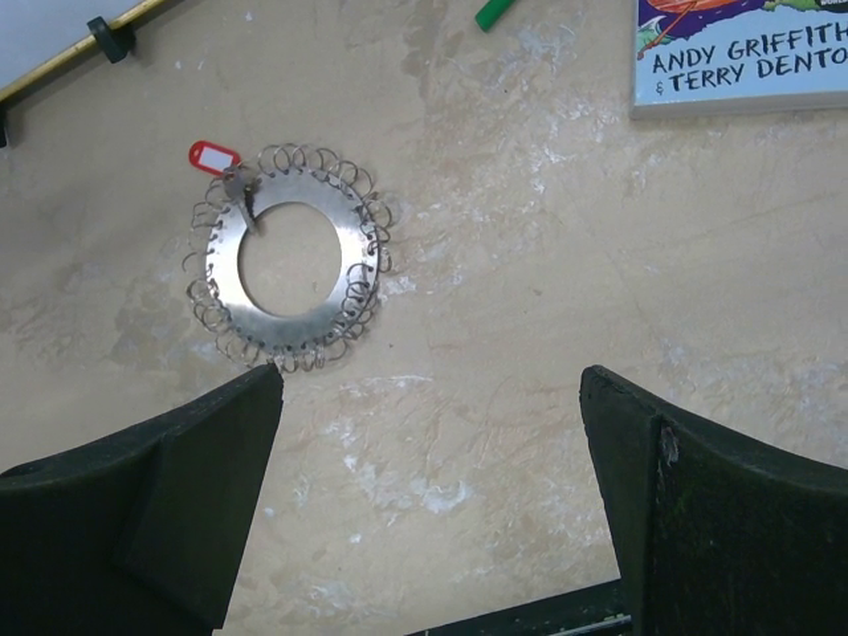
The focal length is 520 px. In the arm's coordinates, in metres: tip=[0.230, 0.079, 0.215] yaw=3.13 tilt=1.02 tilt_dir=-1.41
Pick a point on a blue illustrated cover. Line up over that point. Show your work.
Blue illustrated cover: pixel (710, 56)
Going straight down, the gripper lands at: (517, 379)
Error right in the image ≈ 0.122 m
Error up in the image ≈ 0.187 m
Image right, in the arm's axes = (cos(yaw), sin(yaw)) = (cos(3.13), sin(3.13)) = (-1.000, 0.012)
Image up, in the arm's axes = (-sin(yaw), cos(yaw)) = (-0.012, -1.000)
Move = error right × image right + error up × image up = 0.122 × (-1.000, 0.012) + 0.187 × (-0.012, -1.000) = (-0.124, -0.186) m
Goal = tip + move = (0.230, 0.079) + (-0.124, -0.186) = (0.106, -0.107) m
Length of the move = √((-0.124)² + (-0.186)²) = 0.224 m
Lined up before the move (within 0.02 m)? 0.224 ≥ 0.02, so no
